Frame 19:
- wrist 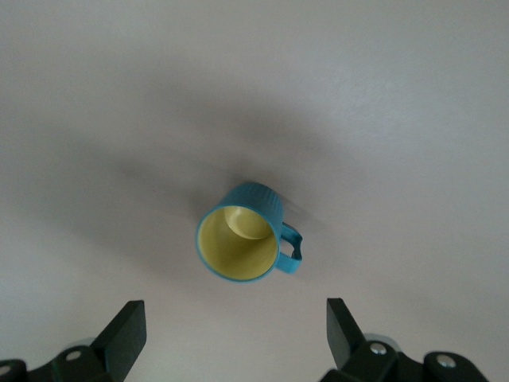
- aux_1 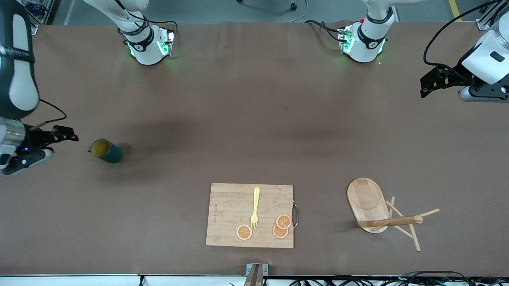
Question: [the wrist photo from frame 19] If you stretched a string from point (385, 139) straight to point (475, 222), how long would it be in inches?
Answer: 6

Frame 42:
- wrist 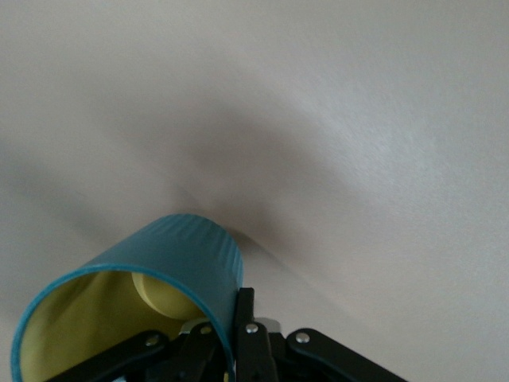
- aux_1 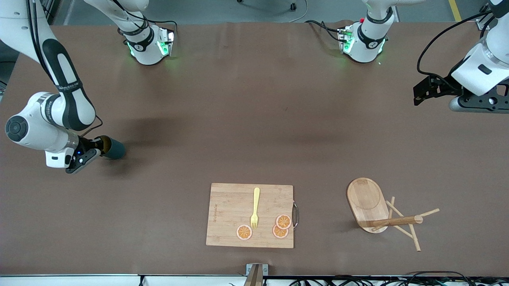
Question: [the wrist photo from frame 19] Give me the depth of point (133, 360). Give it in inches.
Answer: 5

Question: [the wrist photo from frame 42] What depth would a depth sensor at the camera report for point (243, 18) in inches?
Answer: 7

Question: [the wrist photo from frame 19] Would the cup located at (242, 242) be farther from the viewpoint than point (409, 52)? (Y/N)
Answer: Y

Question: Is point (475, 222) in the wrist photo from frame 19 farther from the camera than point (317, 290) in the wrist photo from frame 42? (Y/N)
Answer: Y

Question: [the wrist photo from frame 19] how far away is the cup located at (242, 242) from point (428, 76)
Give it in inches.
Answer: 11

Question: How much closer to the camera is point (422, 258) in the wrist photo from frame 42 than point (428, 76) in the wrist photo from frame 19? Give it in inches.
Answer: 5

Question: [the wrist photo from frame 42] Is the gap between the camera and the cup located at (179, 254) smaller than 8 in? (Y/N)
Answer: Y

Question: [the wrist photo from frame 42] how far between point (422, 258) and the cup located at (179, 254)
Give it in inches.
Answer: 6

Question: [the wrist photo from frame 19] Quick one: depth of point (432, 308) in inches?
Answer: 15

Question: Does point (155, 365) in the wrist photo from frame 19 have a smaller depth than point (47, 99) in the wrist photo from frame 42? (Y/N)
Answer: N

